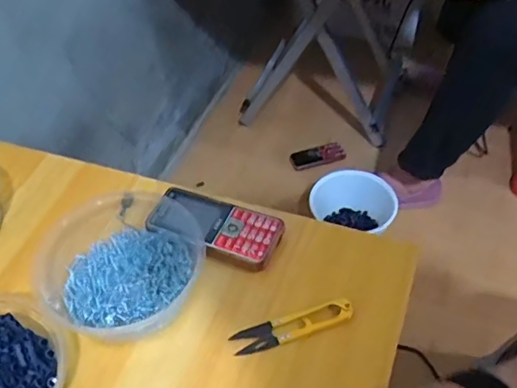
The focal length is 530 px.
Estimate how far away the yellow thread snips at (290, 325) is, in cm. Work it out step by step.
Edges: (232, 342), (350, 303)
Physical span ~ 10.6 cm
Span in pixels = sqrt((350 - 232)**2 + (342 - 303)**2) = 124 px
Depth = focal length * physical span / span in pixels = 530 * 10.6 / 124 = 45.3 cm
